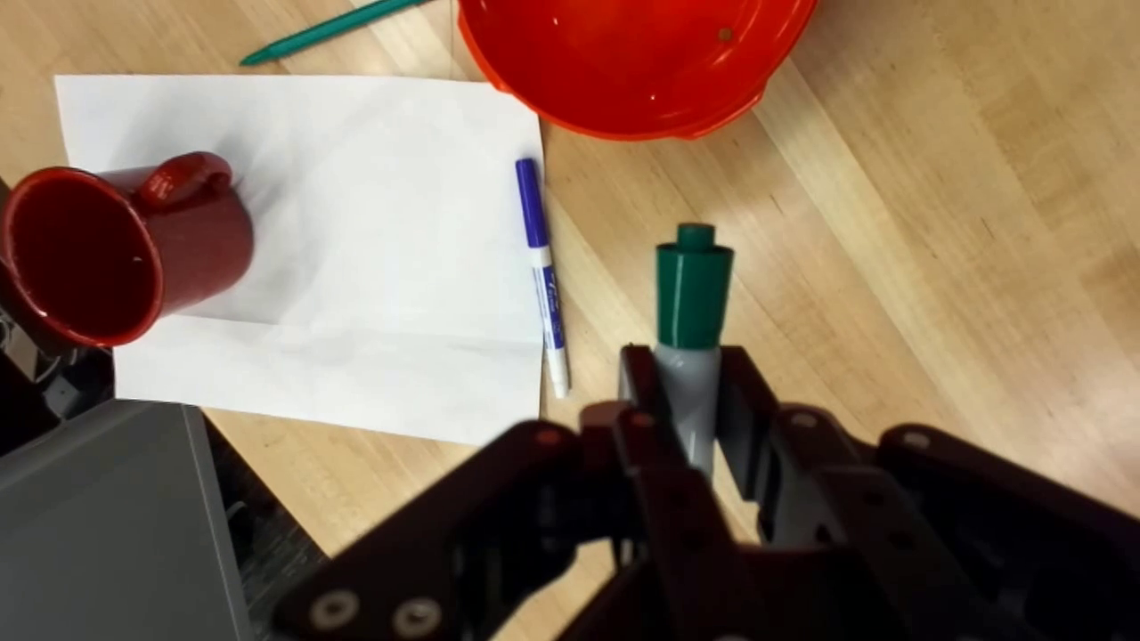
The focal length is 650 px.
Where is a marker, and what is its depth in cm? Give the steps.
Position in the image: (524, 167)
Edges: (524, 158), (563, 397)
Size in pixels = sqrt((563 - 524)**2 + (397 - 158)**2) = 242 px
Physical size ~ 13.5 cm
Distance from the camera = focal length * physical size / size in pixels = 650 * 13.5 / 242 = 36.3 cm
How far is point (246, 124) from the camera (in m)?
0.368
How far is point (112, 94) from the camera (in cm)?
37.9
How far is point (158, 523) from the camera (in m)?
1.301
